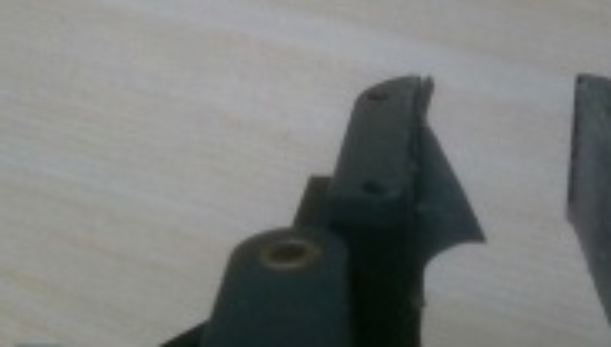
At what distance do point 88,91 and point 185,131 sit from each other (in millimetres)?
34

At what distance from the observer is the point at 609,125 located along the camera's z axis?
0.275 ft

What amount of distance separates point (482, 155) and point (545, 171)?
0.050ft

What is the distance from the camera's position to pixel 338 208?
0.255 feet

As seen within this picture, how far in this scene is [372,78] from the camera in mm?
184

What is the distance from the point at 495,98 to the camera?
171 mm

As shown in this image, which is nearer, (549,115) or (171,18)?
(549,115)

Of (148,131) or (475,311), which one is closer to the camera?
(475,311)

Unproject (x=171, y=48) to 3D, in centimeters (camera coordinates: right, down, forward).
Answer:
(-3.6, -3.5, 20.8)

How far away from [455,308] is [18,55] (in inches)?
5.81

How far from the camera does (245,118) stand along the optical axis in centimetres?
19.4

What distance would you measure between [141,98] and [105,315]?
0.186ft

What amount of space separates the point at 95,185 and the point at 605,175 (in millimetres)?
150

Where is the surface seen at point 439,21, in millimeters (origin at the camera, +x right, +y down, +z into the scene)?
(34, -39, 182)

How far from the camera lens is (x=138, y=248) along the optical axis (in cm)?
19.4

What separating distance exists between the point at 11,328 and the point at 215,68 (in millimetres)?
81

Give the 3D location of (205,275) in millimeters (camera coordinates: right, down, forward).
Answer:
(-23, 24, 186)

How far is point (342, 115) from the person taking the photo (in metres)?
0.184

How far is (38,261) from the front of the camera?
0.203 meters

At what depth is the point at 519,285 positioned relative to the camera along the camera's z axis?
0.158 m

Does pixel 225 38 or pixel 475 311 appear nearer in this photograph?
pixel 475 311
